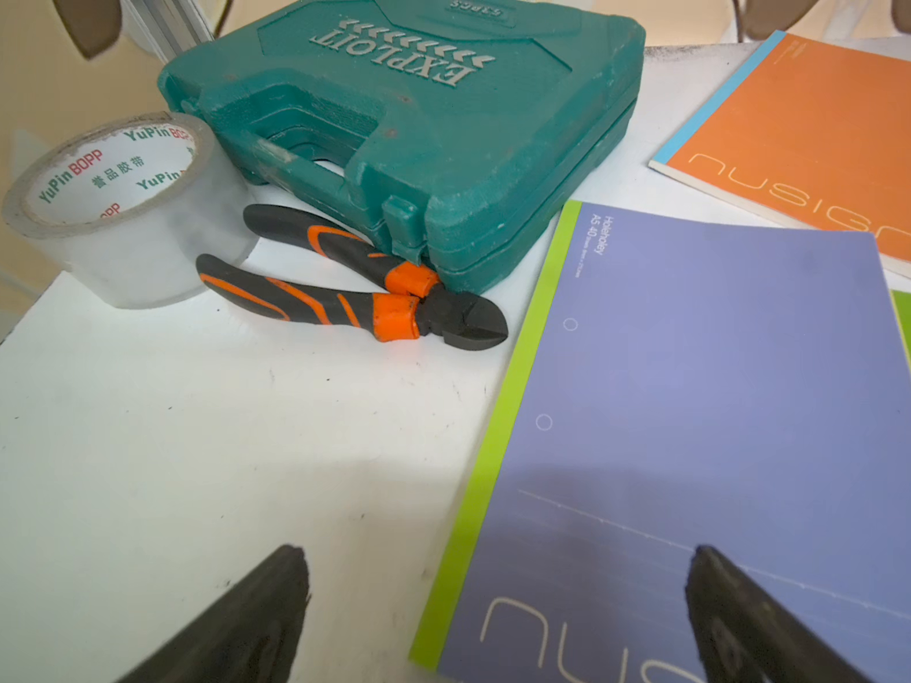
Depth aside, aligning with the green cover at (431,634) needs a move of 0.8 inches left and 1.7 inches down.
Depth-wise, along the approach, the green cover at (431,634) lies in front of the fingers by 0.3 inches.
To face the orange notebook head-on, the hand should translate 8.4 inches right and 3.4 inches up.
The forward distance from the fingertips along the tool axis to the orange notebook is 8.3 inches.
